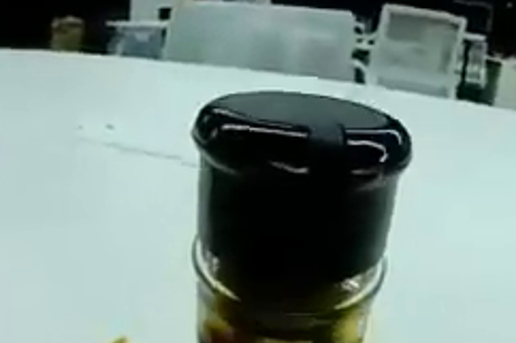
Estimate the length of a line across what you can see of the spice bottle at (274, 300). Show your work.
Physical span ≈ 3.4 cm
Edges: (199, 300), (372, 300)
Apparent span = 372 - 199 = 173 px
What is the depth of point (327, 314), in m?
0.077
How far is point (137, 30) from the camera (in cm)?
387.3
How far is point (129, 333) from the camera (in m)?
0.170
